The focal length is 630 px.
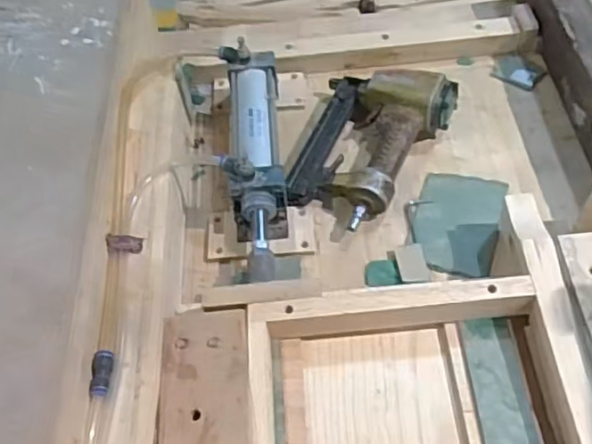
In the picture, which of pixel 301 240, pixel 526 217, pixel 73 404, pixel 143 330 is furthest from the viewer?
pixel 301 240

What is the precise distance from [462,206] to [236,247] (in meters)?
0.263

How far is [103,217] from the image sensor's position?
619 mm

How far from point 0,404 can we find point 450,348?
1.321 feet

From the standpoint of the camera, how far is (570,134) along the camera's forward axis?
0.783 meters

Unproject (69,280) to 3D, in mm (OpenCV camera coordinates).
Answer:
(-197, 51, 539)

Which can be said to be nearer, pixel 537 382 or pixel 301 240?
pixel 537 382

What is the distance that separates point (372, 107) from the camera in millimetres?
805

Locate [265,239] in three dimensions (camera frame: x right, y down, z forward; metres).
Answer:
(-0.033, 0.018, 0.663)

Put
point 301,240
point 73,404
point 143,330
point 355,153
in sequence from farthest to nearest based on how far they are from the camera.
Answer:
point 355,153, point 301,240, point 143,330, point 73,404

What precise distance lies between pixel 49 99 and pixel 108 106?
0.198 ft

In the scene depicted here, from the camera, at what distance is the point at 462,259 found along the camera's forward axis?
0.692 m

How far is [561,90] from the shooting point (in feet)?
2.657

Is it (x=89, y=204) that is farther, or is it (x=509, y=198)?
(x=509, y=198)

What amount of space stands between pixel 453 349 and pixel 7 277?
41.7 cm

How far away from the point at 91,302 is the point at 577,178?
56.1 cm

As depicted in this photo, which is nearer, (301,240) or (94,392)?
(94,392)

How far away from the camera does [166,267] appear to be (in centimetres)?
62.6

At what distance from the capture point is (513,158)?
0.773m

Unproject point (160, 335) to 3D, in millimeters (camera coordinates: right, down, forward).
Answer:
(-126, 106, 581)

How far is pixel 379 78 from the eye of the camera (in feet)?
2.589

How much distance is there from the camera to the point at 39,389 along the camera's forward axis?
18.97 inches

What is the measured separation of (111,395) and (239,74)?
0.421m
